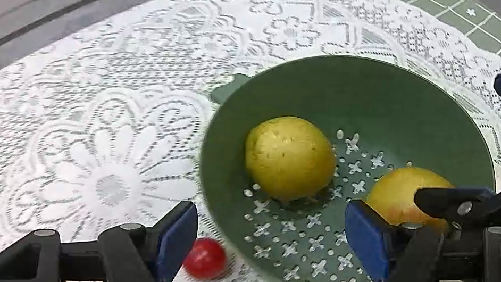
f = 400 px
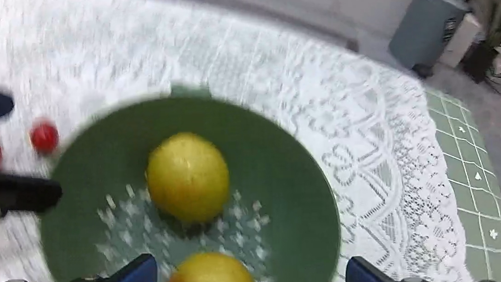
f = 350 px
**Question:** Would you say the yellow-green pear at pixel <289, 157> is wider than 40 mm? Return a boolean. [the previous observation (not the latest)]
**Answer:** True

